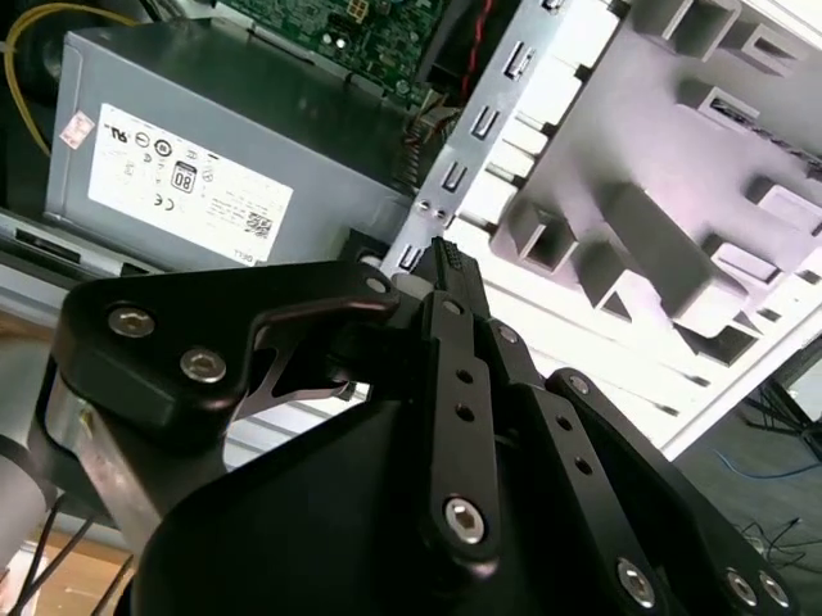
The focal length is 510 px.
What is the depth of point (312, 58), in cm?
31.7
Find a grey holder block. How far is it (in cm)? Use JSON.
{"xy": [700, 295], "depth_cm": 23.7}
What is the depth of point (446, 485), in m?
0.069
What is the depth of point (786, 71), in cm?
28.9
